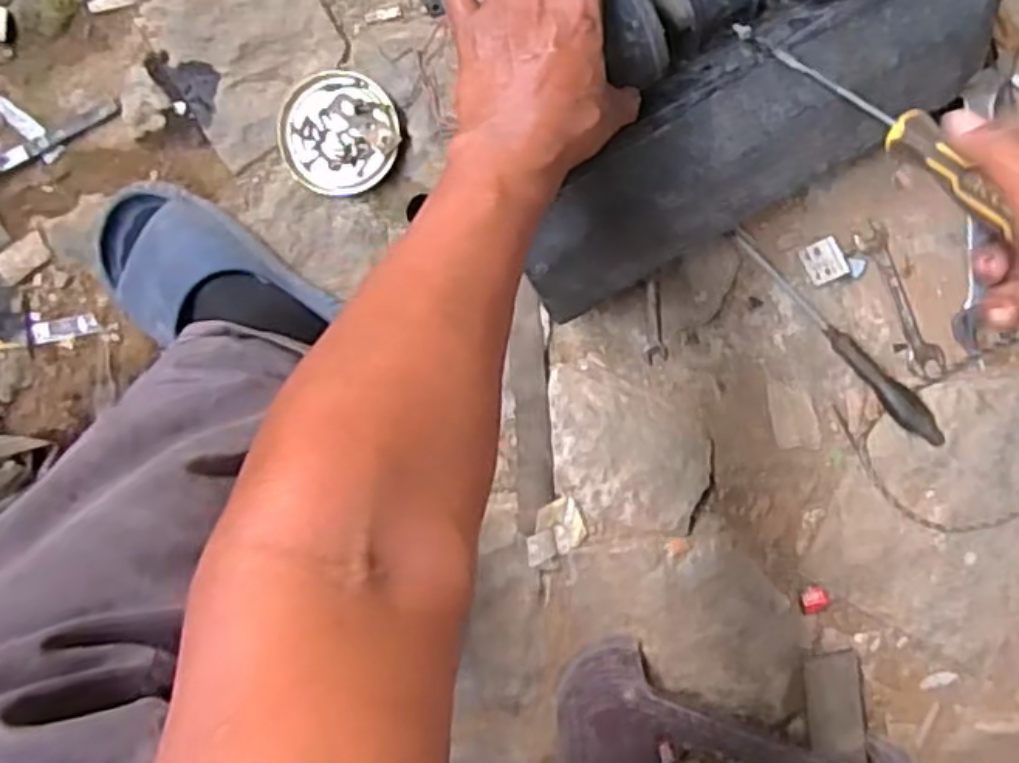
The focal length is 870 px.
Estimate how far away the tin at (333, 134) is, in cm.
76.7
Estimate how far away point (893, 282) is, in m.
0.78
